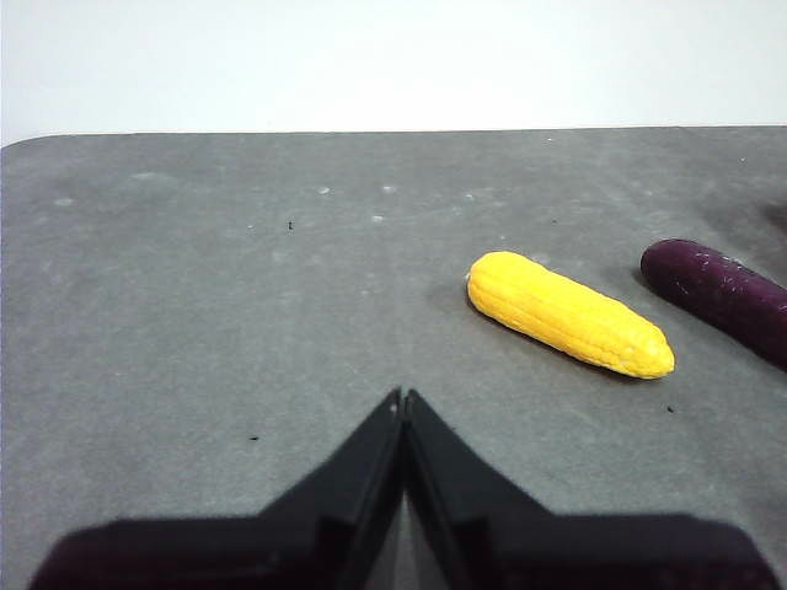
<question>Compute the depth of the eggplant in camera coordinates.</question>
<answer>358 millimetres</answer>
<question>Is the eggplant located at the right of the gripper, in this picture?</question>
<answer>yes</answer>
<question>Side offset from my fingertips to the corn cob?</question>
<answer>96 millimetres right</answer>
